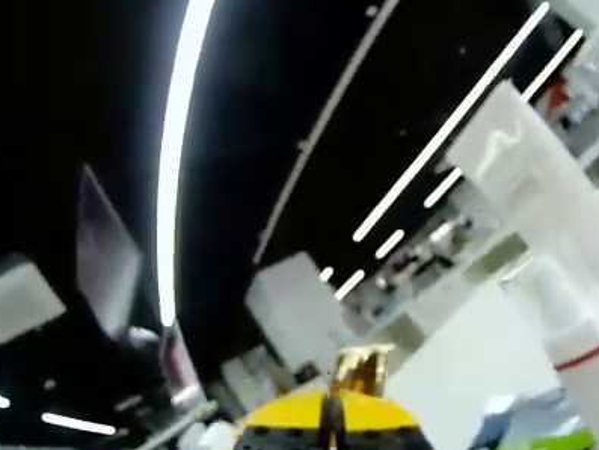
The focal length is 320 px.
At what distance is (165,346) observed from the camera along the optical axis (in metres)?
0.843

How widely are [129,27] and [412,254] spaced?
445.0 cm

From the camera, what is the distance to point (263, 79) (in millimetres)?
2399

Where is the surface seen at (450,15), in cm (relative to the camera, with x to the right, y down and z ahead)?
(149.4, -226.6, 258.2)

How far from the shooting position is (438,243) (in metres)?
4.320

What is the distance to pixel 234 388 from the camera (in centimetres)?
483.8

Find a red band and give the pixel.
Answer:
(589,357)

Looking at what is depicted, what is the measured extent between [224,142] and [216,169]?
321mm

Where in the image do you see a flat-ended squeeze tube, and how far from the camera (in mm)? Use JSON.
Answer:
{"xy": [543, 194], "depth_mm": 119}

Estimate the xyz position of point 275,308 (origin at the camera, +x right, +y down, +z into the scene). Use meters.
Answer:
(-0.373, 1.240, 4.662)

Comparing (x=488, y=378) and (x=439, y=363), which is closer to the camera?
(x=488, y=378)

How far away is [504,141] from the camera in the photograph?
0.131m

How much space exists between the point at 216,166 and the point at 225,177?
0.641 feet

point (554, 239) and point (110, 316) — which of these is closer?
point (554, 239)

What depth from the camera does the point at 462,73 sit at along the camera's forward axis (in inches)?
134.38

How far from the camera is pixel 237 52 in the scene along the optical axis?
2094 millimetres

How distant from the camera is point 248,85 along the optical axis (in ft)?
7.813

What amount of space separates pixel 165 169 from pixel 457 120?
3.735 m

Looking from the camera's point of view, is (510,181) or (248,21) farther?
(248,21)
